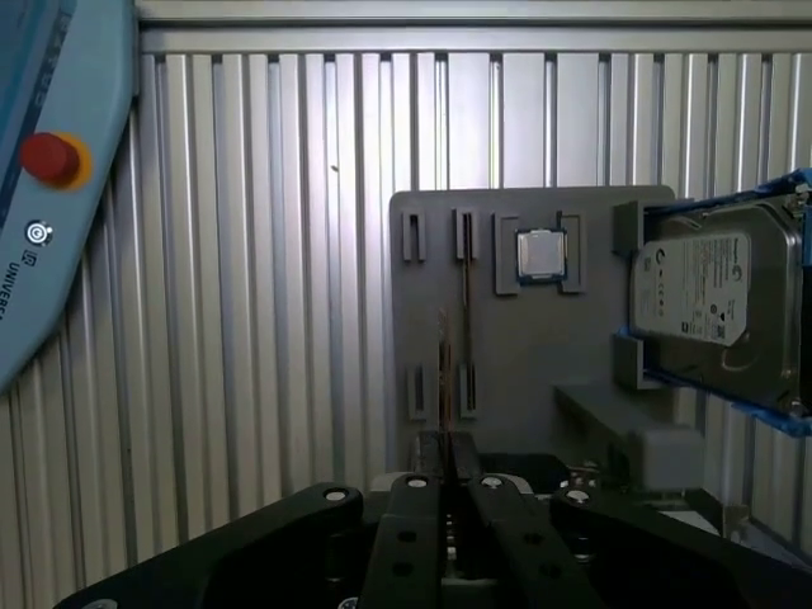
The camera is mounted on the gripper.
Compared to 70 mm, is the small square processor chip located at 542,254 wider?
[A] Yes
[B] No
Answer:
[B] No
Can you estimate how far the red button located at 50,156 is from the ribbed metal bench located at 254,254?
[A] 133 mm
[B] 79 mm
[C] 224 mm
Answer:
[A] 133 mm
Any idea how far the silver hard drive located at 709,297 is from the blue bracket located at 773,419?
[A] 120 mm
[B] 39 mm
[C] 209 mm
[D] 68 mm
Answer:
[D] 68 mm
